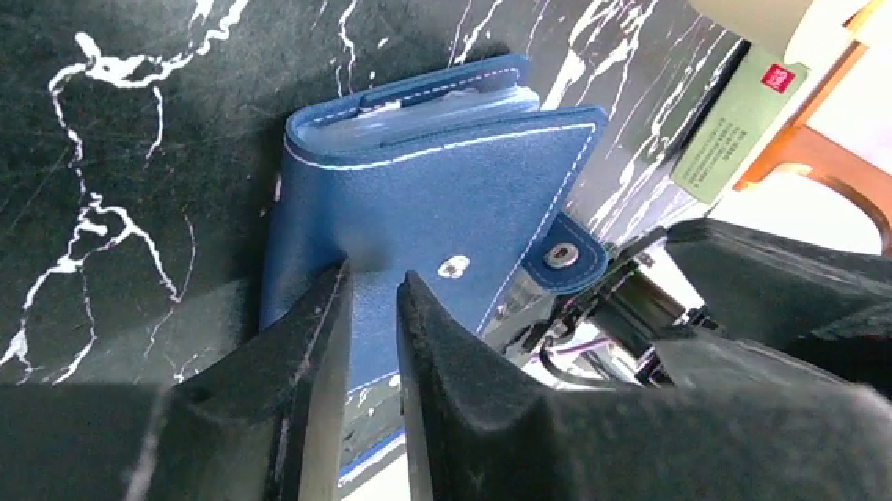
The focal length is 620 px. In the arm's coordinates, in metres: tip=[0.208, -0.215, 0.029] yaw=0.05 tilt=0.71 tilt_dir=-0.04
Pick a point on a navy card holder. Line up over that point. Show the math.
Navy card holder: pixel (454, 200)
Spot straight below the gripper: (370, 275)
Error right in the image ≈ 0.020 m
Error up in the image ≈ 0.019 m
Image right, in the arm's axes = (cos(yaw), sin(yaw)) = (cos(0.05), sin(0.05)) = (0.999, 0.050)
Image up, in the arm's axes = (-sin(yaw), cos(yaw)) = (-0.050, 0.999)
Move = error right × image right + error up × image up = 0.020 × (0.999, 0.050) + 0.019 × (-0.050, 0.999) = (0.019, 0.020) m
Goal = tip + move = (0.208, -0.215) + (0.019, 0.020) = (0.227, -0.195) m
Length of the move = √(0.019² + 0.020²) = 0.028 m
Lined up to begin with (within 0.02 m)? 0.028 ≥ 0.02, so no
